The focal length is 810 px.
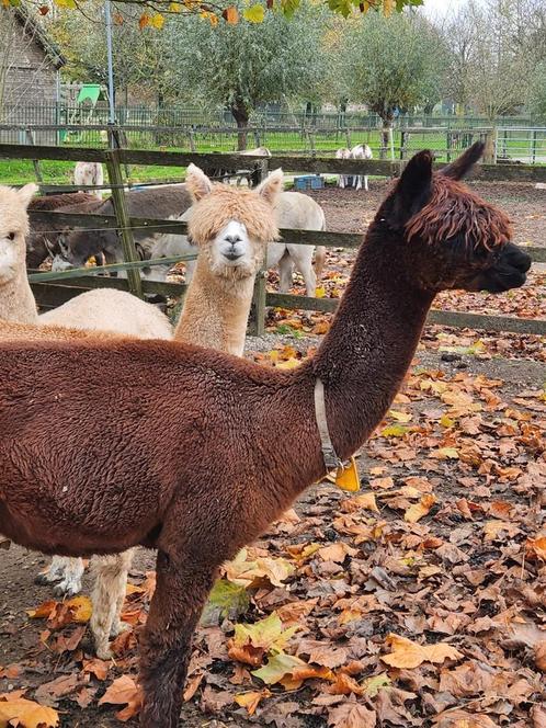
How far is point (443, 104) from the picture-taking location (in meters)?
72.6

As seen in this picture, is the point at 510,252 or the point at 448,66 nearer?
the point at 510,252

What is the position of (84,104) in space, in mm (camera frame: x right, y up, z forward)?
(-11313, 15600, 49031)

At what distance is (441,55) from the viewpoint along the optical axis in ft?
149

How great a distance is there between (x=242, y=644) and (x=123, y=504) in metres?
1.36

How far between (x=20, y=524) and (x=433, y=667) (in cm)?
187

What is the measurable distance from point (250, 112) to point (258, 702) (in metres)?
35.1

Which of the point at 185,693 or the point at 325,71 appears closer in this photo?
the point at 185,693

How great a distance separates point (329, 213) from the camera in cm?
2006

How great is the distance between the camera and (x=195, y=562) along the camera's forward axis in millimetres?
2637

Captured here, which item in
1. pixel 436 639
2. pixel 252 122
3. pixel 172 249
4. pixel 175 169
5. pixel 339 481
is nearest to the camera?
pixel 339 481

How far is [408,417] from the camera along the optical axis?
6.63m

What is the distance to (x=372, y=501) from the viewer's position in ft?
16.8

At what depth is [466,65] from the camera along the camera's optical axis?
46.3 meters

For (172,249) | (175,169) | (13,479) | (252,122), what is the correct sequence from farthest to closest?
(252,122), (175,169), (172,249), (13,479)

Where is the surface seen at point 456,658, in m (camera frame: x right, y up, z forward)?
(0.78, -1.26, 3.48)

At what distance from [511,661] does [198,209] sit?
3.13m

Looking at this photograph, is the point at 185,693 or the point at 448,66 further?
the point at 448,66

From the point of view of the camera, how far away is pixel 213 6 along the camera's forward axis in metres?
6.57

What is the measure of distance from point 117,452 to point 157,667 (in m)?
0.75

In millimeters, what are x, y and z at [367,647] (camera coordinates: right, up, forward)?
(422, -1260, 3623)

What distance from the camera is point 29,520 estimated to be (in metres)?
2.64

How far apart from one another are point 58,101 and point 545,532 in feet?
134
